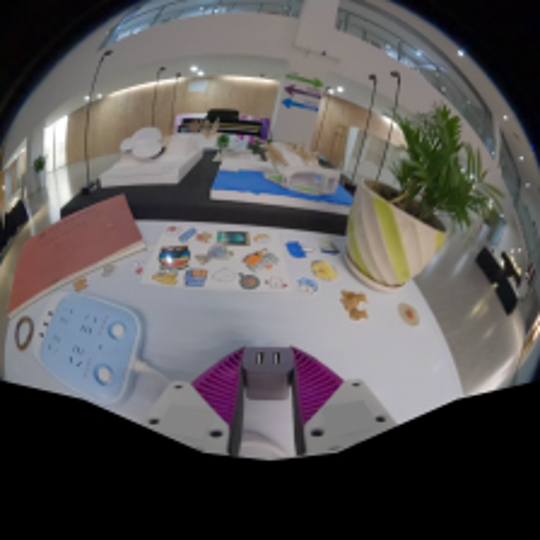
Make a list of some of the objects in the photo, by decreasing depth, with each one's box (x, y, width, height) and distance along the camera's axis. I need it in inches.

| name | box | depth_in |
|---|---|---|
| green potted plant | [217, 133, 12, 29] | 35.6 |
| blue sticker | [287, 241, 19, 17] | 15.0 |
| yellow sticker | [311, 260, 27, 22] | 14.0 |
| sticker sheet | [142, 224, 152, 68] | 12.6 |
| blue sticker | [297, 277, 21, 17] | 12.5 |
| round beige sticker | [398, 304, 21, 21] | 12.2 |
| blue sticker | [186, 270, 21, 17] | 11.3 |
| yellow sticker | [152, 272, 26, 15] | 10.8 |
| striped plant pot | [347, 181, 99, 111] | 10.5 |

